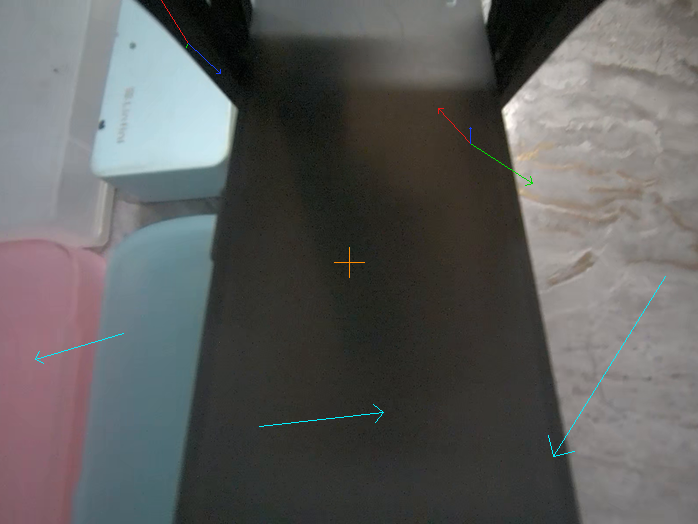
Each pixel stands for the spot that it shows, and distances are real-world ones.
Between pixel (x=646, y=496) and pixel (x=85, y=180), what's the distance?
~0.285 m
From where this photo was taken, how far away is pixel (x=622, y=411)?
~0.102 m
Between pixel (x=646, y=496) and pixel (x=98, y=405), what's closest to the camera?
pixel (x=646, y=496)
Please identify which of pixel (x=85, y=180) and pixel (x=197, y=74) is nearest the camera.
pixel (x=197, y=74)
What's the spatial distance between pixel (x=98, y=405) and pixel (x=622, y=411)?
~0.211 m
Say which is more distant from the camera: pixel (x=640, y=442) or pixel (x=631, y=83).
pixel (x=631, y=83)
